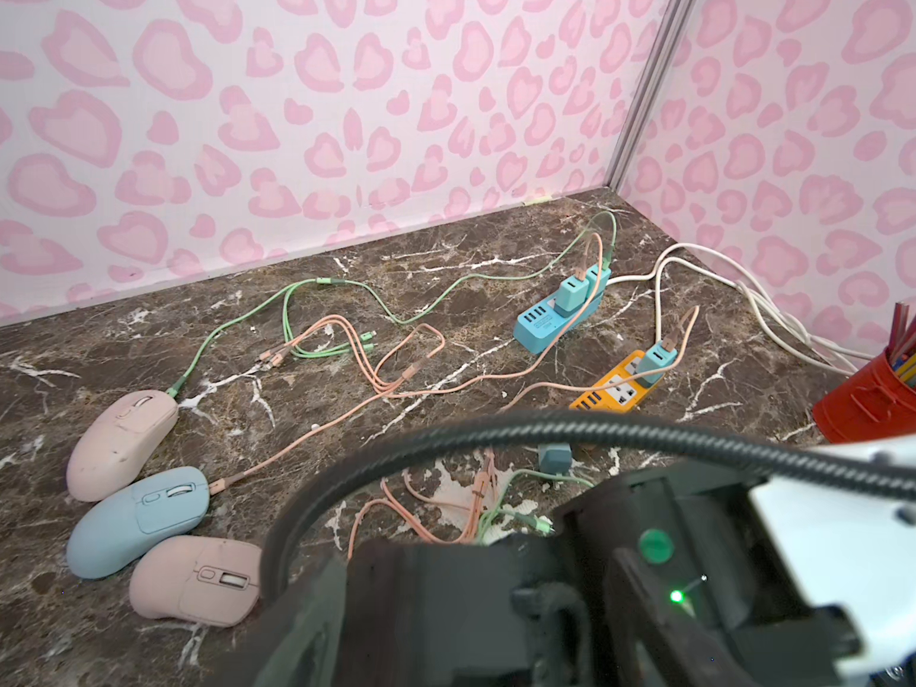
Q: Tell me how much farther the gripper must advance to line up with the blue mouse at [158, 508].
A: 19.2 cm
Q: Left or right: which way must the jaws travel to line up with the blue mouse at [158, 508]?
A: Left
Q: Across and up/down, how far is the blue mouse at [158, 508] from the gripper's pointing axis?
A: 28.4 cm left and 19.7 cm down
